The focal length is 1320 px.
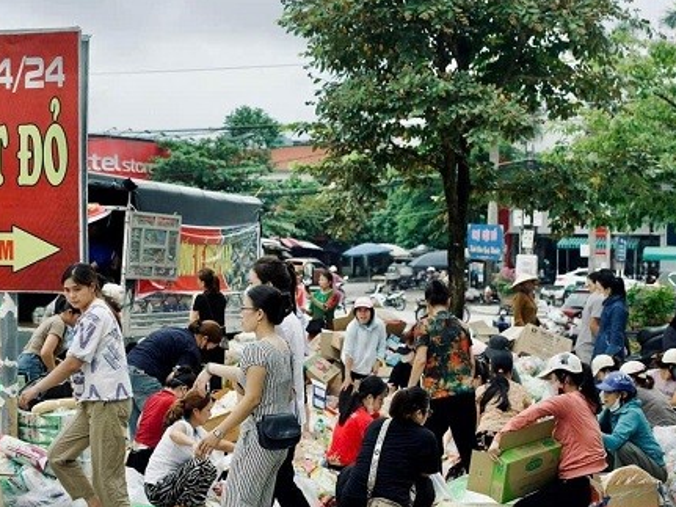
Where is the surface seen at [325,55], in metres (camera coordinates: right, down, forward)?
(-0.17, -2.60, 17.40)

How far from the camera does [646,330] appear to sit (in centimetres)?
1841

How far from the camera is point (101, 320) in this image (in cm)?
810

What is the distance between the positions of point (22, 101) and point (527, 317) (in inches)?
346

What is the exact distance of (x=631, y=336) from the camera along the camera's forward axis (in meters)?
18.5

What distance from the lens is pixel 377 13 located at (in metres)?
16.6

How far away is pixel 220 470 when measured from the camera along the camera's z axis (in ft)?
31.9

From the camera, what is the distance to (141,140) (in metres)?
54.9

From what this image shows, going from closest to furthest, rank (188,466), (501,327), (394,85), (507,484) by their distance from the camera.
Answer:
1. (507,484)
2. (188,466)
3. (394,85)
4. (501,327)

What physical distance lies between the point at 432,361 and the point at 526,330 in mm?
6156

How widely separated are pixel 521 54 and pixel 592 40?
931 millimetres

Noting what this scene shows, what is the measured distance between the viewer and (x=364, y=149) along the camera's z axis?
1765cm

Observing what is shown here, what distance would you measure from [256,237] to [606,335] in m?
9.20

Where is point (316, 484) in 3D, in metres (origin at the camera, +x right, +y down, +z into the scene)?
(-0.16, 1.72, 9.84)

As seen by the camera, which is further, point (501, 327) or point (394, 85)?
point (501, 327)

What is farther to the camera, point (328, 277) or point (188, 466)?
point (328, 277)

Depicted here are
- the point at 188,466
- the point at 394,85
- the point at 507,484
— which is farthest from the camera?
the point at 394,85

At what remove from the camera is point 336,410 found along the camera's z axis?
44.6 feet

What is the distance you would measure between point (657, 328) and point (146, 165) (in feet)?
126

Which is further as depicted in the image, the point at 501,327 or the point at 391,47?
the point at 501,327

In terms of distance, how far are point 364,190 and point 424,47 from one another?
2.25m

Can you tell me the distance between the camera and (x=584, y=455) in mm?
8016

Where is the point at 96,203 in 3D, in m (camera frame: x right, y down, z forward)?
(-3.05, -0.63, 16.64)
